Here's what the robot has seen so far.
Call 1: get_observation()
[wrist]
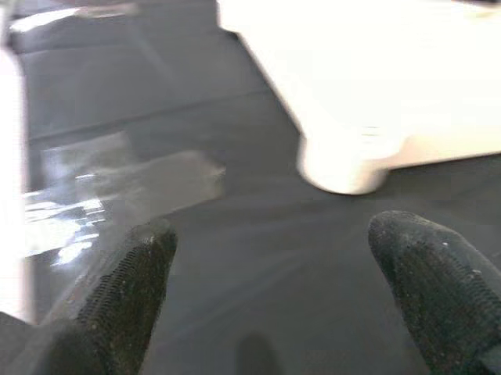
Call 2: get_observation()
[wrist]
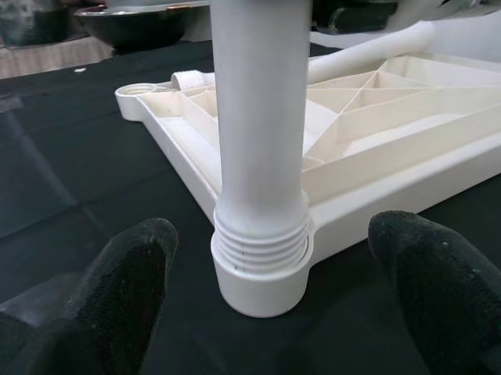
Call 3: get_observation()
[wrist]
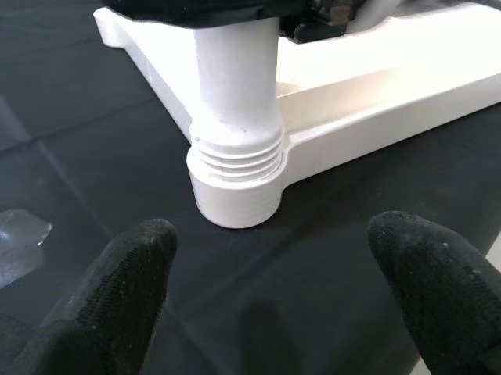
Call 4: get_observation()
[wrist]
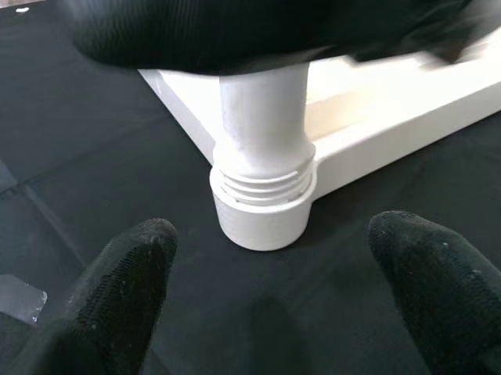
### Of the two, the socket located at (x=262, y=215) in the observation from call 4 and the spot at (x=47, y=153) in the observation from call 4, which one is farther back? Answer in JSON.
{"estimate": "spot at (x=47, y=153) in the observation from call 4"}

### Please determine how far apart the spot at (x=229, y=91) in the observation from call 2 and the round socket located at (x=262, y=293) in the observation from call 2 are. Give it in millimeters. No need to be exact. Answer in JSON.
{"estimate_mm": 100}

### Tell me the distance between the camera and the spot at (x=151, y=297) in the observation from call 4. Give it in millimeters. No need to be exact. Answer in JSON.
{"estimate_mm": 81}

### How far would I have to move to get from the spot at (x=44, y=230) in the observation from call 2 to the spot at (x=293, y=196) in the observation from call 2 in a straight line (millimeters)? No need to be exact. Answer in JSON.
{"estimate_mm": 202}

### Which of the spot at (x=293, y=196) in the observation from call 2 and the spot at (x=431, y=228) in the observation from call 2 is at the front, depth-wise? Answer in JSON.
{"estimate": "spot at (x=431, y=228) in the observation from call 2"}

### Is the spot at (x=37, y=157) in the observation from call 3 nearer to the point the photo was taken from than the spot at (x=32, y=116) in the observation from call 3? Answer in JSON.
{"estimate": true}

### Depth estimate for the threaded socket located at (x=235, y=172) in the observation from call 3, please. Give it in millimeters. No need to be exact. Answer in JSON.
{"estimate_mm": 175}

